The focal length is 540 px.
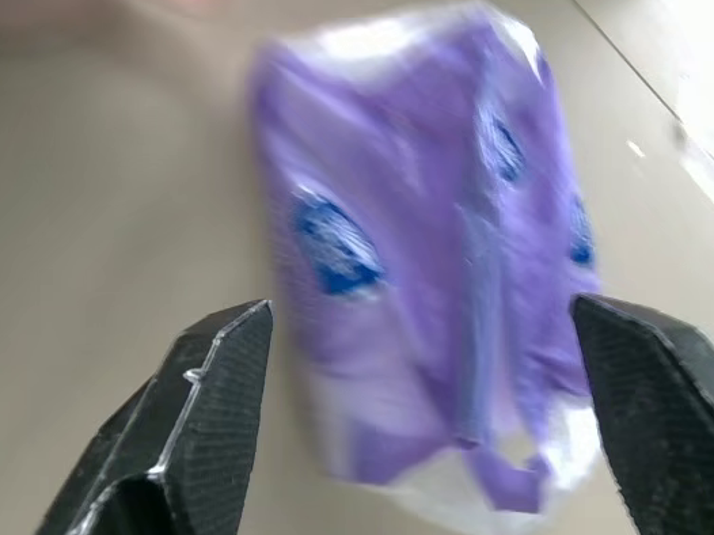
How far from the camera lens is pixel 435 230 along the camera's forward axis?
0.143m

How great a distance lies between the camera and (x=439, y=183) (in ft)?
0.485

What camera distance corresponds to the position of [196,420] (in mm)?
66

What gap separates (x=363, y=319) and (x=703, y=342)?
0.083 metres

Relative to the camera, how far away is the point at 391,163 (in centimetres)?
15.3

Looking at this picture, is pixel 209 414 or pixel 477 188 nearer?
pixel 209 414

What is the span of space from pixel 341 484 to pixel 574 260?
94mm

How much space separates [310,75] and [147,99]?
4.8 centimetres

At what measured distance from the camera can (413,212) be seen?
148 millimetres

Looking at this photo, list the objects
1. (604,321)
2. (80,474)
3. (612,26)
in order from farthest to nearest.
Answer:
(612,26)
(604,321)
(80,474)

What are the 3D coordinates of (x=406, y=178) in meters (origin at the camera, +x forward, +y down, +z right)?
(0.151, -0.025, 0.014)

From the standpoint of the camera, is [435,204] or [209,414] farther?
[435,204]

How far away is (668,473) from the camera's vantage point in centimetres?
6.9

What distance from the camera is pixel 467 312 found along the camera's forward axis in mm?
132

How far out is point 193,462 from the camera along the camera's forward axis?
0.212ft

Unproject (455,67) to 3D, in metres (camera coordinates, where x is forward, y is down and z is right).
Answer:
(0.154, -0.059, 0.029)

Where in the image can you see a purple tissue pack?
(414, 270)

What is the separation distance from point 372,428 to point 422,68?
0.338 feet
